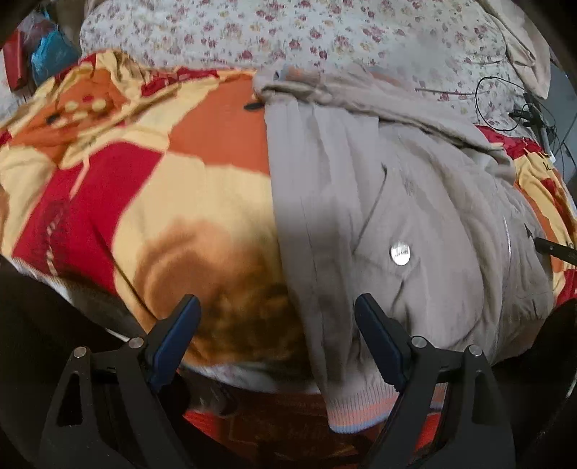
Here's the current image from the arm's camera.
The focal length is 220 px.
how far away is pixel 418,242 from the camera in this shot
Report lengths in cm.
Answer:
That's 13.9 centimeters.
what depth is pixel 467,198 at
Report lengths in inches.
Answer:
Depth: 5.9 inches.
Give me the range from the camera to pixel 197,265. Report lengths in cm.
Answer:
The camera is 14.2 centimeters from pixel 197,265.
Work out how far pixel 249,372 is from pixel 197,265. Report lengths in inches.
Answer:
That's roughly 4.1 inches.
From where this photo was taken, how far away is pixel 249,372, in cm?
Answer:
16.4 centimeters from the camera.
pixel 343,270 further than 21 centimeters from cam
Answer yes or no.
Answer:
No
